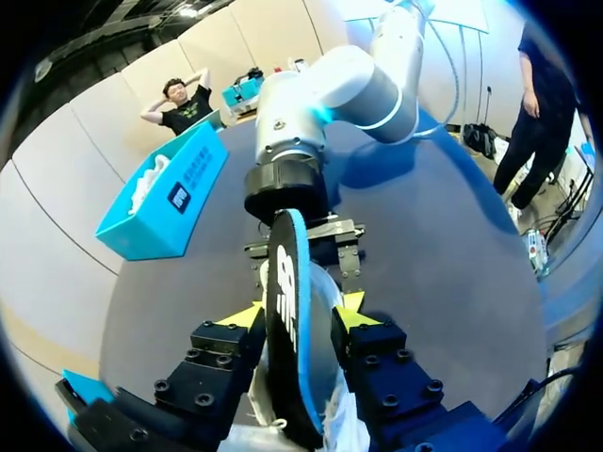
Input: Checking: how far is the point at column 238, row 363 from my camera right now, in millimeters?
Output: 65 mm.
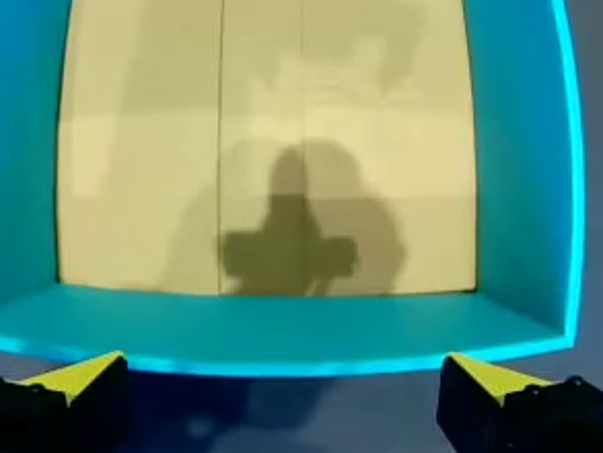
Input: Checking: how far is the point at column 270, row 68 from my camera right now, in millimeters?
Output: 330 mm.
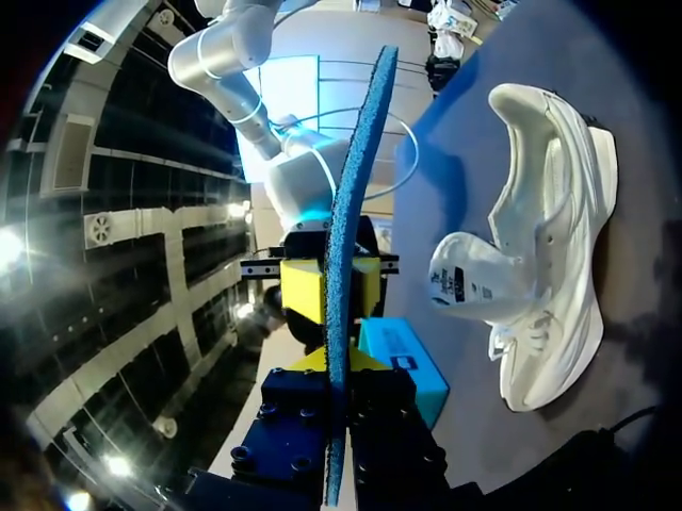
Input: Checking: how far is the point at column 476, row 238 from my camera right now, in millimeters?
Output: 144 mm.
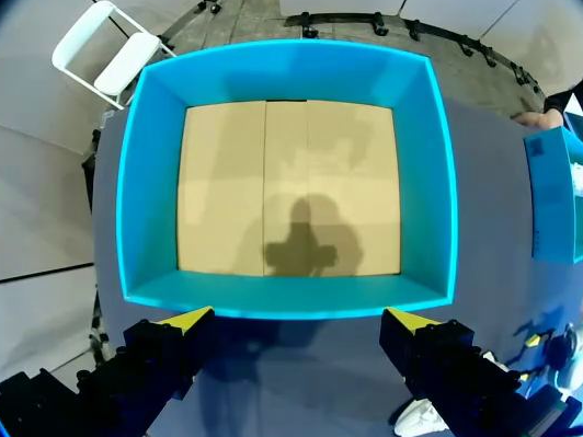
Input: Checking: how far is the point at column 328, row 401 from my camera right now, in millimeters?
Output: 334 mm.
